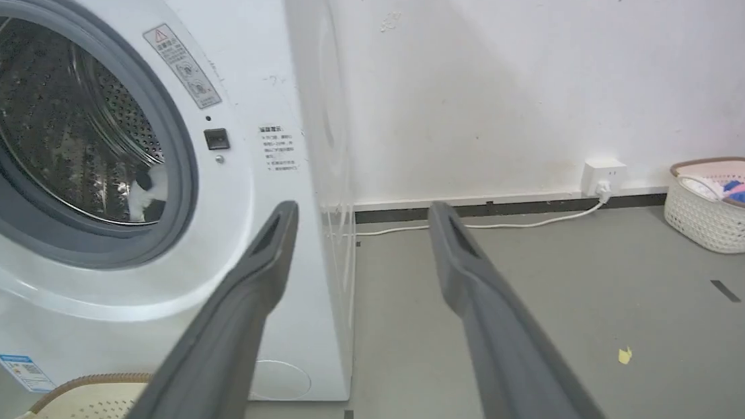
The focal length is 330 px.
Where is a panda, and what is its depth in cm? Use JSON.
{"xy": [147, 194], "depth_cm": 52.9}
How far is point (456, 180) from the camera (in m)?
0.93
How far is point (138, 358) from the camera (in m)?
0.50
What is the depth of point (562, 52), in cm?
75.9
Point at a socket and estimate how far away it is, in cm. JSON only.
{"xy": [604, 169], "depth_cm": 85.5}
